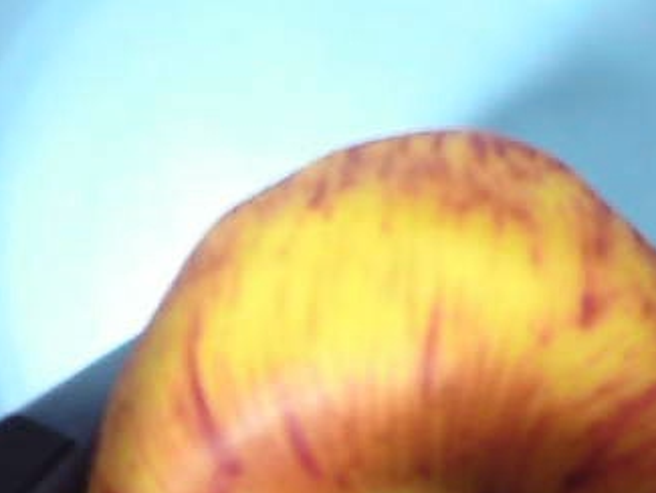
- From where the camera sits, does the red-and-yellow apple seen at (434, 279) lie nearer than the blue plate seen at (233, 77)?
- Yes
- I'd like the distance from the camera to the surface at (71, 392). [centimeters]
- Roughly 11.9 centimeters
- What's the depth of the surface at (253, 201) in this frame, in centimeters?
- Roughly 9.9 centimeters
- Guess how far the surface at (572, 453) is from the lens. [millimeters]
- Roughly 81 millimeters
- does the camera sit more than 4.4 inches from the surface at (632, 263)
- No
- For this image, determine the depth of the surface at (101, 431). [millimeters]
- Roughly 100 millimeters
